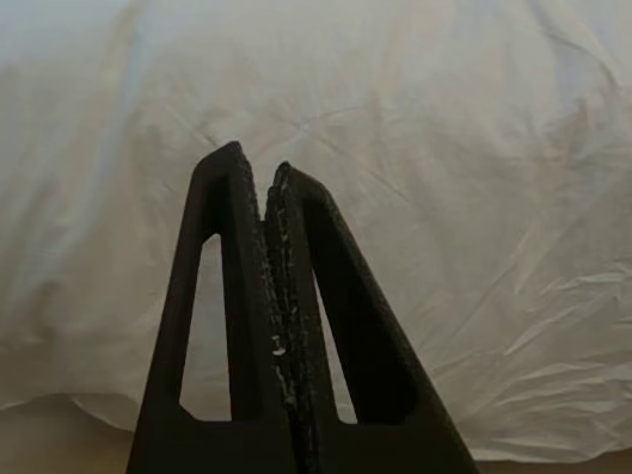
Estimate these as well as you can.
Q: Looking at this photo, what's the depth of the point at (22, 346), in mm? Roughly is fine.
A: 668
Q: Looking at this photo, what's the depth of the point at (110, 282), in mm? Roughly is fine.
A: 627
Q: Looking at this photo, what's the depth of the point at (502, 281), in mm? Roughly is fine.
A: 631
Q: Looking at this photo, what's the depth of the point at (617, 455), in mm? Roughly is fine.
A: 975
Q: Looking at this photo, what's the depth of the point at (606, 38), in mm? Roughly is fine.
A: 607
Q: Looking at this photo, what's the depth of the point at (100, 142), in mm? Roughly is fine.
A: 580
Q: Does the point at (523, 333) sit beyond the 800 millimeters mark from the camera? Return a boolean.
A: false
Q: Not the pixel distance, the real one: how far is the point at (606, 38) from the point at (523, 333), in mm? Roughly is fine.
A: 237
